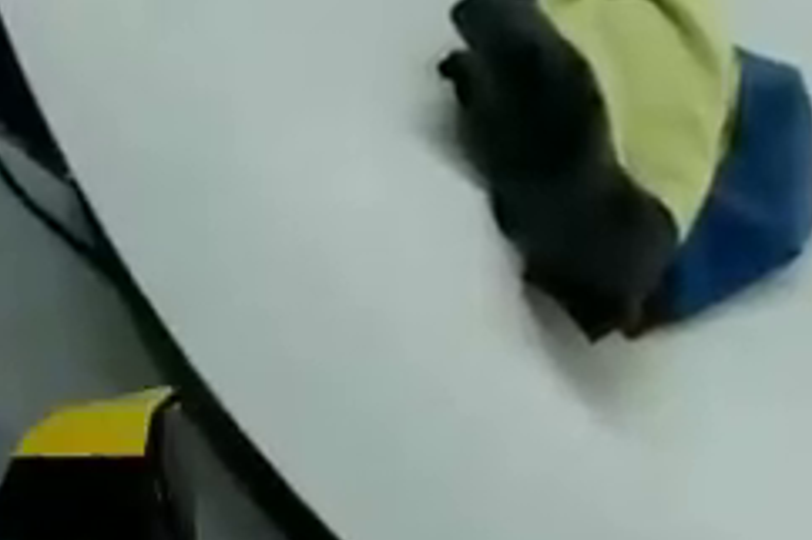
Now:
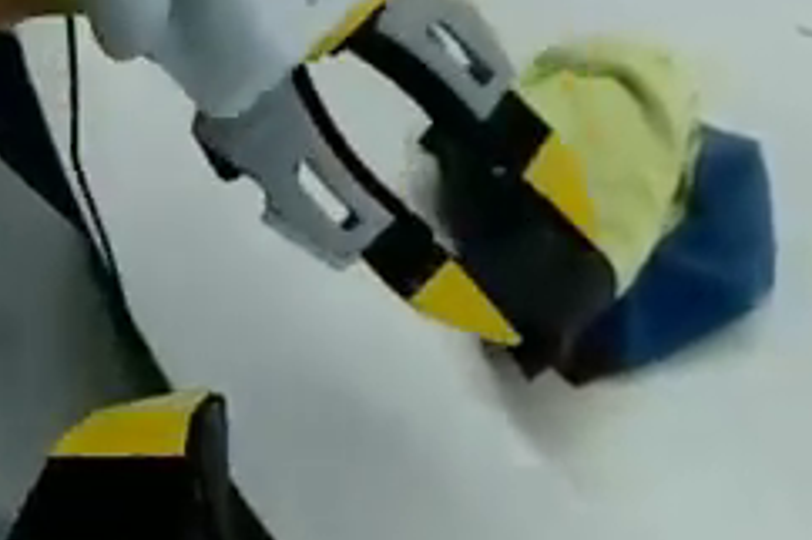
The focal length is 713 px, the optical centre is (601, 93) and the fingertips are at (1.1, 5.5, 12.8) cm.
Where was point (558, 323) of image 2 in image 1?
[616, 277]
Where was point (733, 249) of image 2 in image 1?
[779, 190]
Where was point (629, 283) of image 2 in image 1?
[687, 233]
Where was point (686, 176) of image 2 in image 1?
[731, 109]
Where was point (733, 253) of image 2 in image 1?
[779, 194]
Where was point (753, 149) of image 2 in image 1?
[794, 78]
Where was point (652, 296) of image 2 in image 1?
[705, 243]
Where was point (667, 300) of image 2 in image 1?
[715, 243]
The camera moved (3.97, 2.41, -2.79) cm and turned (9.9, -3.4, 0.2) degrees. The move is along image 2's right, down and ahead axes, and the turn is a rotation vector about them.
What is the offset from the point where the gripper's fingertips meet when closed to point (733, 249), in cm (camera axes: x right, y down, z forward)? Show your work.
Match in image 1: (779, 190)
Lens distortion: small
Corrected for the turn = (779, 190) rotated by (-9.9, 3.4, -0.2) degrees = (834, 322)
Shift in x = 834 - 733 = 101 px
Pixels from centre = 834 - 601 = 233 px
Depth = (focal length × move right - pixels from centre × move ahead) / shift = (713 × 3.97 - 233 × (-2.79)) / 101 = (2830.61 - (-650.07)) / 101 = 3480.68 / 101 = 34.5 cm
Right of the camera ≈ 6.6 cm
Down from the camera ≈ 7.8 cm
From the fingertips = (right, down, depth) - fingertips = (6.6, 7.8, 34.5) - (1.1, 5.5, 12.8) = (5.5, 2.3, 21.7) cm
If I closed now, would that point be between the fingertips? no
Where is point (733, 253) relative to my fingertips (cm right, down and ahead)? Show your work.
Match in image 1: (779, 194)
Lens distortion: small
Corrected for the turn = (779, 194) rotated by (-9.9, 3.4, -0.2) degrees = (834, 326)
Shift in x = 834 - 733 = 101 px
Pixels from centre = 834 - 601 = 233 px
Depth = (focal length × move right - pixels from centre × move ahead) / shift = (713 × 3.97 - 233 × (-2.79)) / 101 = (2830.61 - (-650.07)) / 101 = 3480.68 / 101 = 34.5 cm
Right of the camera ≈ 6.6 cm
Down from the camera ≈ 8.0 cm
From the fingertips = (right, down, depth) - fingertips = (6.6, 8.0, 34.5) - (1.1, 5.5, 12.8) = (5.5, 2.5, 21.7) cm
If I closed now, would that point be between the fingertips? no
